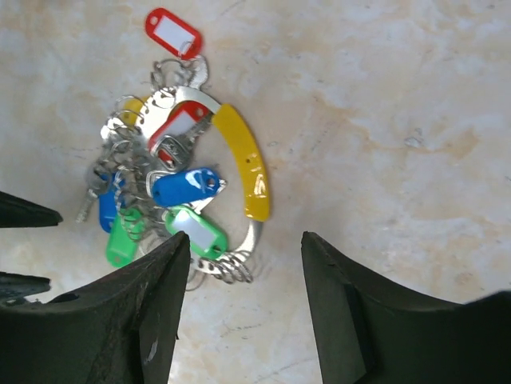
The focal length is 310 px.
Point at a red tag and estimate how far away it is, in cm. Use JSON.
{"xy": [172, 33], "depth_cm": 21.7}
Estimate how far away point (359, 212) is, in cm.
19.8
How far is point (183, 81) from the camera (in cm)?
21.9
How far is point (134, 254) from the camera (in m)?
0.236
